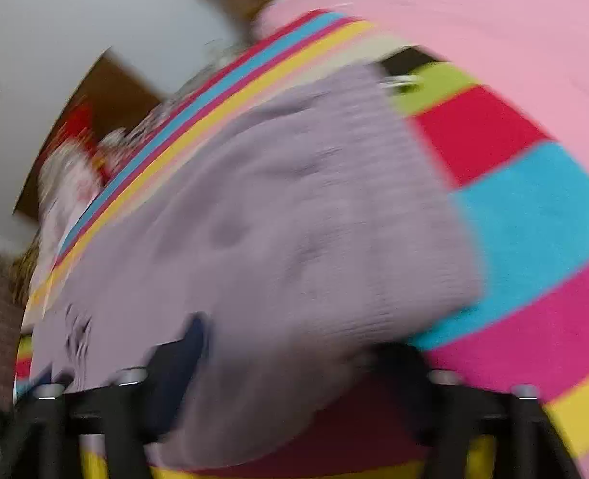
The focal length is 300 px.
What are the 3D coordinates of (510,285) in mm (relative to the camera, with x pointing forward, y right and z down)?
(96, 87, 18)

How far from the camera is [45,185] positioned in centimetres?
120.2

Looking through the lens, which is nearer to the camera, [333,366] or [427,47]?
[333,366]

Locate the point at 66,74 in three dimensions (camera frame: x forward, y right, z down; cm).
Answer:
(108.7, -125.2, -92.3)

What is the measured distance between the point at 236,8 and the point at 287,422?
4.944ft

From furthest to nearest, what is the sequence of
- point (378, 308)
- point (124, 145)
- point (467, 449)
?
point (124, 145)
point (378, 308)
point (467, 449)

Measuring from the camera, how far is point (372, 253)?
0.344 feet

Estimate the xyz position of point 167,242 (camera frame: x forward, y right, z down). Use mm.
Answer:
(206, -94, 2)

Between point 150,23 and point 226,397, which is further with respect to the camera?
point 150,23

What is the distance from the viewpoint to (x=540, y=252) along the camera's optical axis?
0.093 m

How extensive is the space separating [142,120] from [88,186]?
57.0 cm

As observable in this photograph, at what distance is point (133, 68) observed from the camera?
122.7cm

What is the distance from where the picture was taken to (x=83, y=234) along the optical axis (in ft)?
1.604

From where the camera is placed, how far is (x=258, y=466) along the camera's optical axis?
11.1 cm

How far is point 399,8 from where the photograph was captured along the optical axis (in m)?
0.420

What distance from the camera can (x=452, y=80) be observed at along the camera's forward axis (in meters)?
0.161

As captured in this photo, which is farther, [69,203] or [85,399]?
[69,203]

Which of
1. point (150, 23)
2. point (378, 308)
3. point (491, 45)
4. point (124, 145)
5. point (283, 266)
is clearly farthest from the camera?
point (124, 145)

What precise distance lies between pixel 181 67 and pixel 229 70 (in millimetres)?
1207

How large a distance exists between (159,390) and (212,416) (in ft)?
0.201

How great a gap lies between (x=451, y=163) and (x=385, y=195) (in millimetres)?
56

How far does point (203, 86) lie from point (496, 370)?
0.543m

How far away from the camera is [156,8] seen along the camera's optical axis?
1019 millimetres
